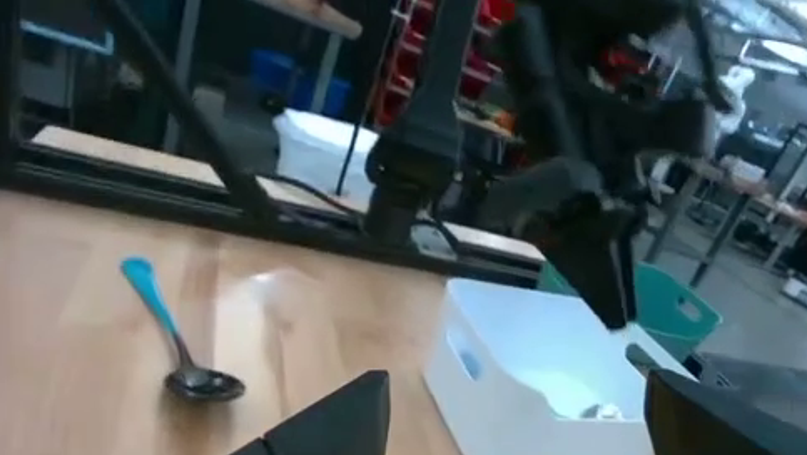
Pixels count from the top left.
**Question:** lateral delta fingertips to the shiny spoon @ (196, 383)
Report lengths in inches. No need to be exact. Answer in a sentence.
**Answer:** Lining my fingers up with the shiny spoon @ (196, 383) takes a sideways move of 7 inches left.

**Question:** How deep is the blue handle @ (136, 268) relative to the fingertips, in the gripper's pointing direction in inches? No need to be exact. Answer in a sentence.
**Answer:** Measured along the approach axis, the fingertips are short of the blue handle @ (136, 268) by 12 inches.

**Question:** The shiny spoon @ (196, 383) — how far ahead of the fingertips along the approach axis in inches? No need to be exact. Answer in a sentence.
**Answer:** The shiny spoon @ (196, 383) lies ahead of the gripper tips, along the gripper axis, by 7 inches.

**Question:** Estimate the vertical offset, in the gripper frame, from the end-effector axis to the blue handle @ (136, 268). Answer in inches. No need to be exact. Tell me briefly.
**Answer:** The gripper should go 3 inches down.

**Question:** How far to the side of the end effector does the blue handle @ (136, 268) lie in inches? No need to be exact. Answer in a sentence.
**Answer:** The horizontal offset in the image from the tool tip to the blue handle @ (136, 268) is 11 inches left.

